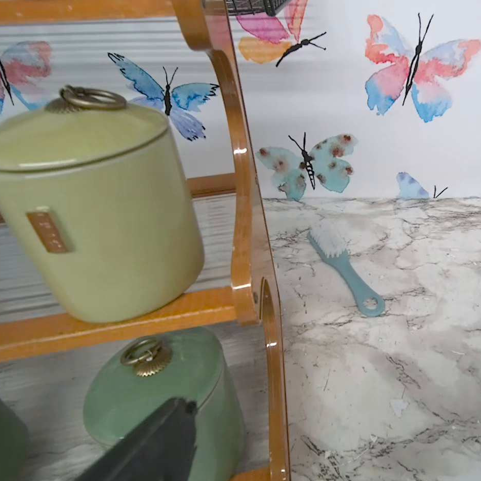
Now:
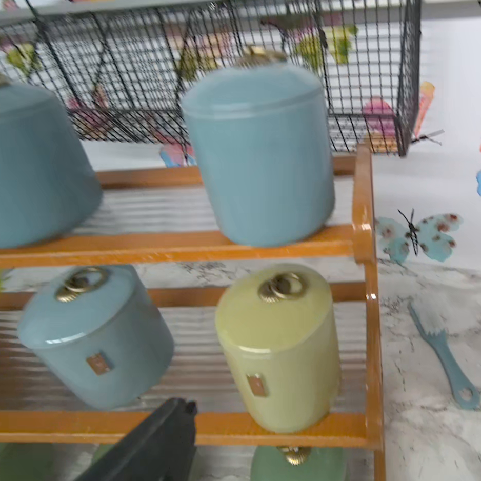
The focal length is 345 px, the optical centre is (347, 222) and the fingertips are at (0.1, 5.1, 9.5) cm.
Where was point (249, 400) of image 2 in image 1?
[43, 263]
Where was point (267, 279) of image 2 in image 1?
[63, 91]
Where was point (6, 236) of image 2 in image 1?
out of view
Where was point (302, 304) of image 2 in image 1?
[117, 116]
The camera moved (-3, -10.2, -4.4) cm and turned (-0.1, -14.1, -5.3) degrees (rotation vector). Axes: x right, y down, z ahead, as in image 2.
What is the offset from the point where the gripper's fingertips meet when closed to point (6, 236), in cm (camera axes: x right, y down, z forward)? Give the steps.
Same point in image 1: out of view, so can't triangulate
Depth ≈ 20.5 cm
Right of the camera = (x − centre x) × depth / focal length = (6 − 347) × 20.5 / 345 = -20.3 cm
Down from the camera = (y − centre y) × depth / focal length = (236 − 222) × 20.5 / 345 = 0.8 cm
Offset = (right, down, depth) − fingertips = (-20.3, 0.8, 20.5) − (0.1, 5.1, 9.5) = (-20.4, -4.3, 11.0) cm
Between the fingers? no
